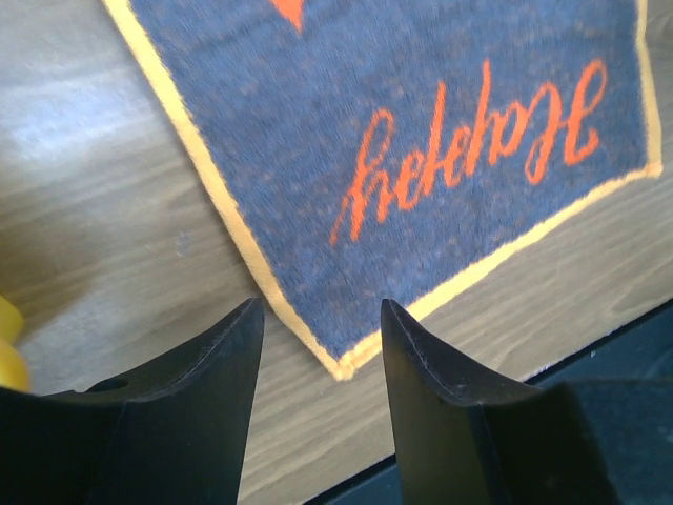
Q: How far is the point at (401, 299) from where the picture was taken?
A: 21.8 centimeters
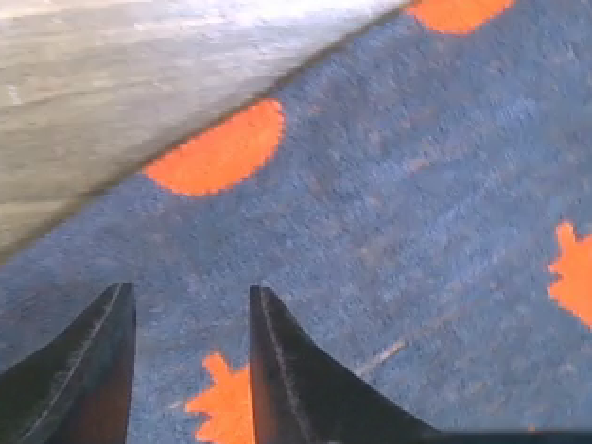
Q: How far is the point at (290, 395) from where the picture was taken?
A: 9.1 centimeters
